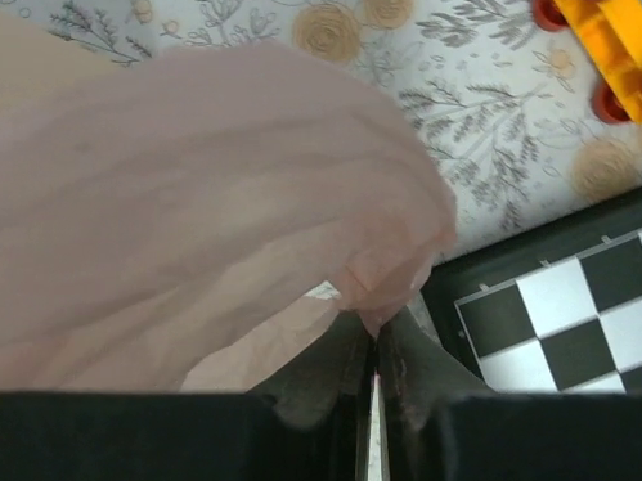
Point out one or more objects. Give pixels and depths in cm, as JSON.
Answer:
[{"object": "orange toy car", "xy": [616, 23], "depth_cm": 25.8}]

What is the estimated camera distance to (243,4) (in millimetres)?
324

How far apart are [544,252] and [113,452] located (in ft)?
0.953

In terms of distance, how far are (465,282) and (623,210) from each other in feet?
0.306

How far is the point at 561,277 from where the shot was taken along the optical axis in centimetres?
29.2

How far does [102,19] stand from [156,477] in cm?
35.4

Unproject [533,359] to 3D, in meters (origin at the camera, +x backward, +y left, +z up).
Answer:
(-0.302, -0.119, -0.067)

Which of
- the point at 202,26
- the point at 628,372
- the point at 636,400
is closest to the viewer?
the point at 636,400

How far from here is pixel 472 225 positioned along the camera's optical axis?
33.0 cm

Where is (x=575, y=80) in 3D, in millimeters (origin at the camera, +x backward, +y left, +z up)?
(-309, -149, 94)

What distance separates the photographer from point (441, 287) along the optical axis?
30.1 centimetres

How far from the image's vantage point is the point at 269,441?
0.111 feet

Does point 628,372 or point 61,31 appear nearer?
point 628,372

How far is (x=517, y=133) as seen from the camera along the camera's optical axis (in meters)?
0.318

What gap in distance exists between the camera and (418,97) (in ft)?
1.052

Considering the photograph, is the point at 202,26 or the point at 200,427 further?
the point at 202,26

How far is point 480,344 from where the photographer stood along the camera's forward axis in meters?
0.304

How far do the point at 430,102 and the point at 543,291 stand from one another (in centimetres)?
12.6
